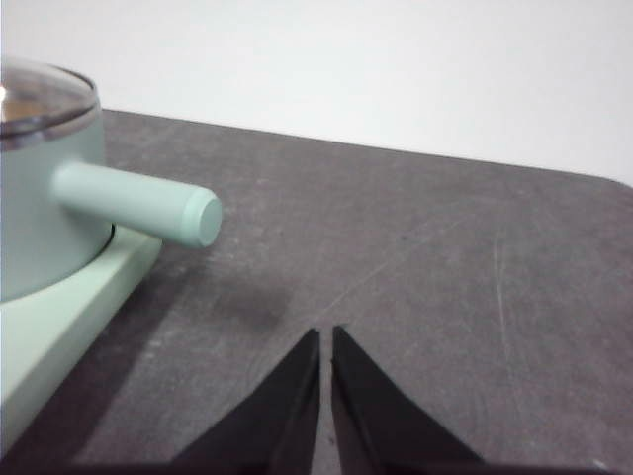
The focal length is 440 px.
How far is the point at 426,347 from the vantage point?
32.5 cm

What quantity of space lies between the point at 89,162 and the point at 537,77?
24.88 inches

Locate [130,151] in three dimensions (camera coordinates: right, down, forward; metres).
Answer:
(-0.252, -0.109, 0.581)

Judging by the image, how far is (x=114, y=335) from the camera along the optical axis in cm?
29.8

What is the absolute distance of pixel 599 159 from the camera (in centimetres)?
71.0

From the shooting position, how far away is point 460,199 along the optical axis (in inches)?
22.56

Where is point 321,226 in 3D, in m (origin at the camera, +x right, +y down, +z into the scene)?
(-0.003, -0.010, 0.467)

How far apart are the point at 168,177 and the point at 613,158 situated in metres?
0.67

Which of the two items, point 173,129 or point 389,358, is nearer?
point 389,358

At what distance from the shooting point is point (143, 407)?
0.835ft

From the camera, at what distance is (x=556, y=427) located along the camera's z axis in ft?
0.91

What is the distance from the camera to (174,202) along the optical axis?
218 mm

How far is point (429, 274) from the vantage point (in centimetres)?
41.0

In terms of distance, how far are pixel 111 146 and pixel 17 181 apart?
405mm

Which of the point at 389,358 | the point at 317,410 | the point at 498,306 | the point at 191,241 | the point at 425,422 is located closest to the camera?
the point at 425,422

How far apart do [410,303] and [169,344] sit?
189mm

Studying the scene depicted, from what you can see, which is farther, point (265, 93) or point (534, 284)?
point (265, 93)
